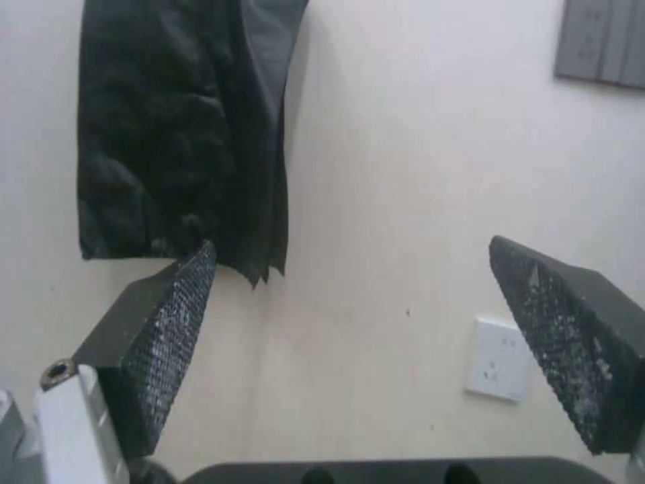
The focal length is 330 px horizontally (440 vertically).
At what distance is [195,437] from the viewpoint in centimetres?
54.8

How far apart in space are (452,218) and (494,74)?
15.6 cm

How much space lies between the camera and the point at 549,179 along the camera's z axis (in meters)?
0.468

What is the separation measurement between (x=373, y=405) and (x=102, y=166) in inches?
18.41

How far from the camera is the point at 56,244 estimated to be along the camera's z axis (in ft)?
1.644

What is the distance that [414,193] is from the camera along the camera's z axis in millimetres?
470

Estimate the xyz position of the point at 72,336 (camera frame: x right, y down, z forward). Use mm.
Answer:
(-412, 117, 531)

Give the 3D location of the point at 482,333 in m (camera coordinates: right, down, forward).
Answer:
(0.244, 0.106, 0.500)

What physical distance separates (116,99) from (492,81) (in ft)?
1.610

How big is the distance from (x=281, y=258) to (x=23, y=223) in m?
0.409

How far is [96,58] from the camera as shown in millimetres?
390

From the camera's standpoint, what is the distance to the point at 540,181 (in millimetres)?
469

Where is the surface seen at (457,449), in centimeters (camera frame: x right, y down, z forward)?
(22.1, 25.7, 53.6)

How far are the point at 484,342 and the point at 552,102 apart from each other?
0.276 m

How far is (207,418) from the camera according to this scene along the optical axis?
0.545 meters

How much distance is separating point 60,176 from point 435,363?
24.12 inches

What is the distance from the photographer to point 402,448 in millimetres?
537

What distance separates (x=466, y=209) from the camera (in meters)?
0.476
